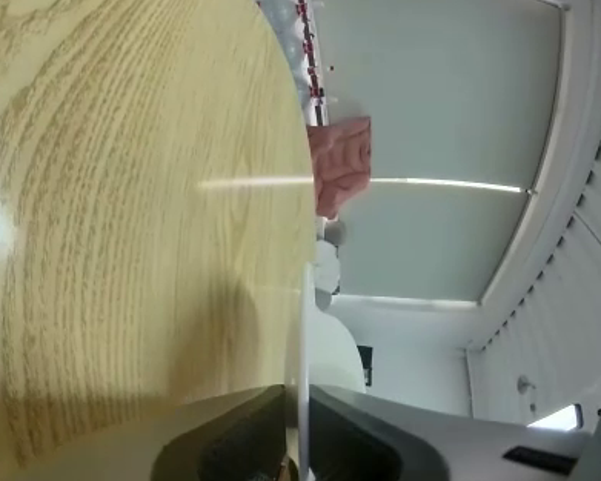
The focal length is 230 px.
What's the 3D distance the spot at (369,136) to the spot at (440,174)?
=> 742mm
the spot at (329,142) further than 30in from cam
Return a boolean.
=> true
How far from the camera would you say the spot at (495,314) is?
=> 2325mm
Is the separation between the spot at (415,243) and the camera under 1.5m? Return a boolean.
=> false
